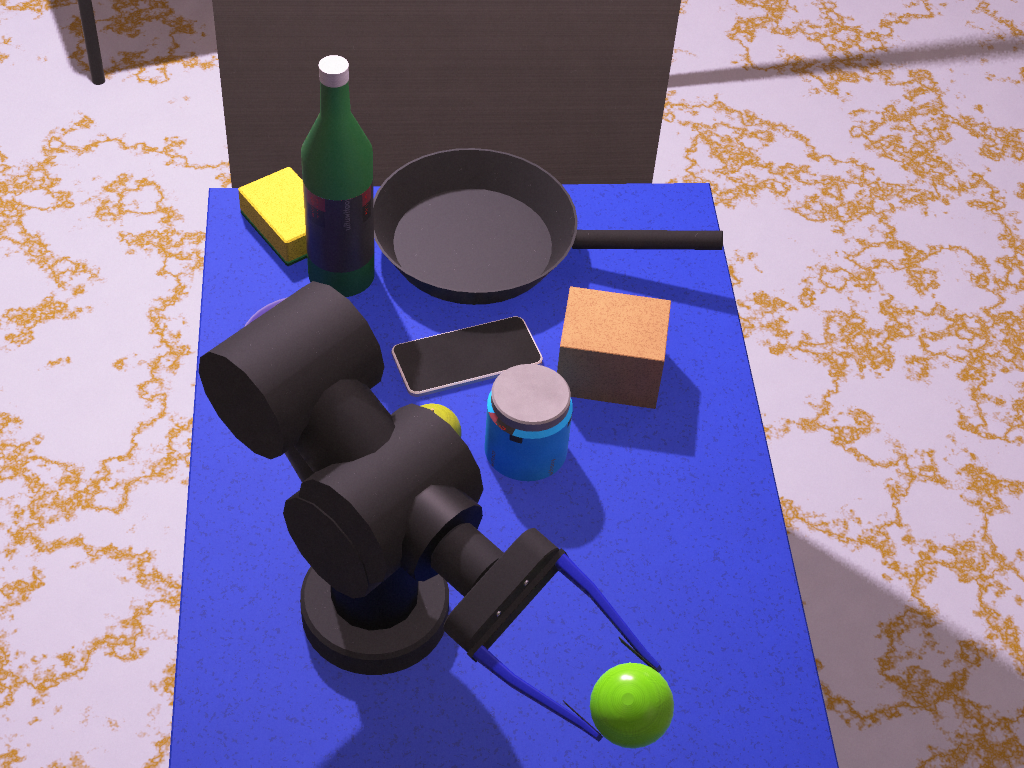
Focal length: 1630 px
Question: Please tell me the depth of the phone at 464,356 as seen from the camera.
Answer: 1.79 m.

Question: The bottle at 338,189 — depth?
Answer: 1.72 m.

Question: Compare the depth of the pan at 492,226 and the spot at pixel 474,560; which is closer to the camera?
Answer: The spot at pixel 474,560.

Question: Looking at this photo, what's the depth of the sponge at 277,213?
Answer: 1.87 m.

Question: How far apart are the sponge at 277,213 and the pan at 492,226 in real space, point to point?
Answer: 0.25 m.

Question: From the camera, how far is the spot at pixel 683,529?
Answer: 1.66 m.

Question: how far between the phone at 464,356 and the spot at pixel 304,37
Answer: 0.66 m.

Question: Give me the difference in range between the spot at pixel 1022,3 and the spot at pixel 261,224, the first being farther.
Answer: 1.93 m.

